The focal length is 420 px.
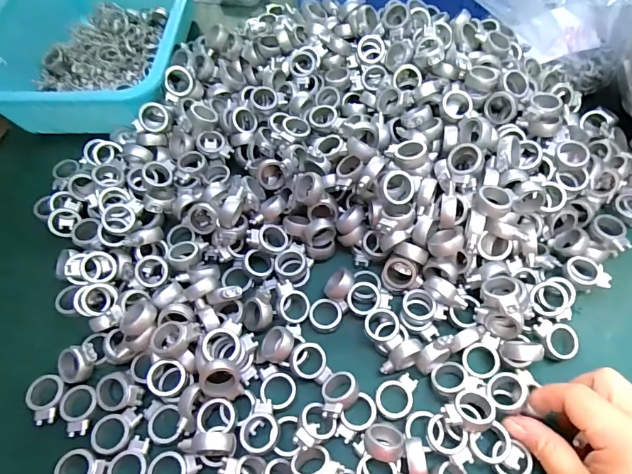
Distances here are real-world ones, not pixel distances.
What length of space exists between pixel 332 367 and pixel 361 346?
28mm

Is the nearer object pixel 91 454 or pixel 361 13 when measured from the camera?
pixel 91 454

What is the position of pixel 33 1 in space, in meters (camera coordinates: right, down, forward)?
(-0.298, -0.248, 0.475)

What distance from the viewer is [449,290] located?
30.3cm

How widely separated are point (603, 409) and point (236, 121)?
36.2 centimetres

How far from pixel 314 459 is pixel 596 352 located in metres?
0.222

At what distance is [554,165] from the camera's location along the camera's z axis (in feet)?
1.102

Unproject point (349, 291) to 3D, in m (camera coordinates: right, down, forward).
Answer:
(0.027, 0.044, 0.324)

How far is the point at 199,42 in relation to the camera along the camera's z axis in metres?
0.436

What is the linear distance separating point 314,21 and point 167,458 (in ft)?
1.373

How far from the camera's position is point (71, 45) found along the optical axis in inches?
19.70

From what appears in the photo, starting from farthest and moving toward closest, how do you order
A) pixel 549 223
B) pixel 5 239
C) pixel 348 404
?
pixel 5 239
pixel 549 223
pixel 348 404

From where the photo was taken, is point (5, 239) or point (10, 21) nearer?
point (5, 239)

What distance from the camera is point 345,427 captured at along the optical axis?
0.281 m

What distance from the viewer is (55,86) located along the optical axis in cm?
46.7

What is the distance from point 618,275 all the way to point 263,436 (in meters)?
0.308

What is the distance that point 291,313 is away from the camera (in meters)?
0.335

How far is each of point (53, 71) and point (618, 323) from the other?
59.6 cm

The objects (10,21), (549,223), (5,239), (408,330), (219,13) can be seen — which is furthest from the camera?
(219,13)

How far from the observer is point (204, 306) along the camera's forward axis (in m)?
0.317

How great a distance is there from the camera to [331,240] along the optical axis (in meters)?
0.355

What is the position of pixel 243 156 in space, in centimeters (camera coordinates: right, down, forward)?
(-6.7, -7.5, 40.4)
